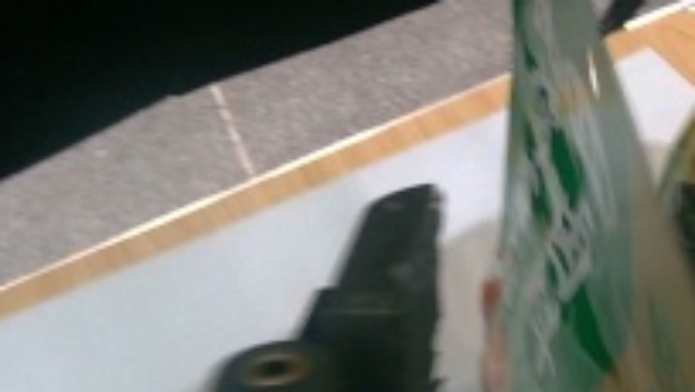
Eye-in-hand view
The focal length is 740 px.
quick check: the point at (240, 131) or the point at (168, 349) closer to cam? The point at (168, 349).
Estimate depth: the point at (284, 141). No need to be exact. 1.4 metres.
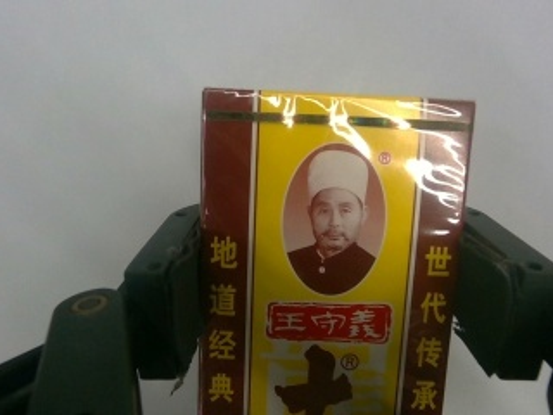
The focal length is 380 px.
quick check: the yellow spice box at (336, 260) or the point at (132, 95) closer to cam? The yellow spice box at (336, 260).
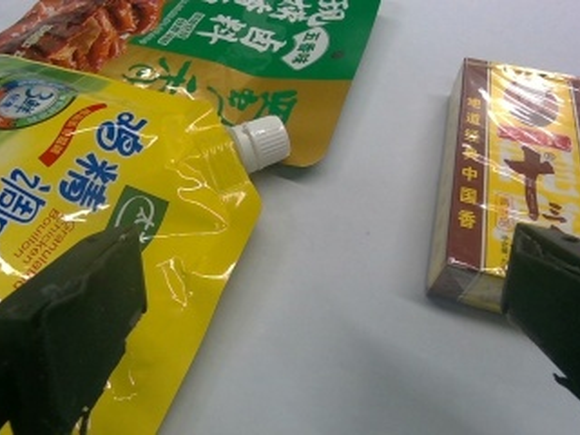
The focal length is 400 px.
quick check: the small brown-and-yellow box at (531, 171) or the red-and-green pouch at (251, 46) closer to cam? The small brown-and-yellow box.
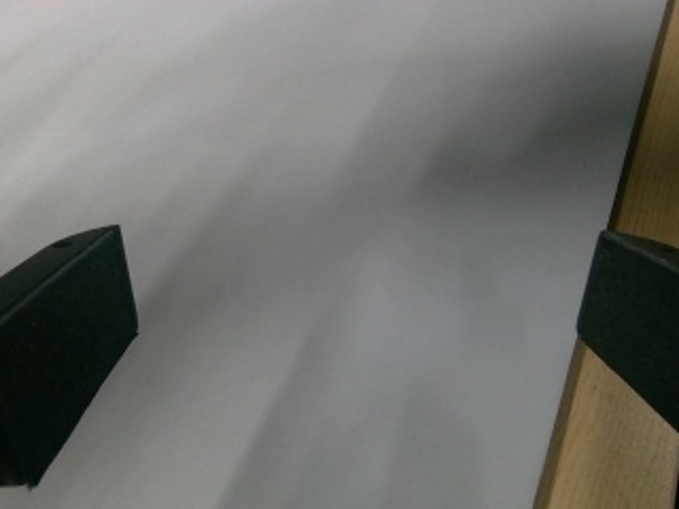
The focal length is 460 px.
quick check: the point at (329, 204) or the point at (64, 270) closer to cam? The point at (64, 270).
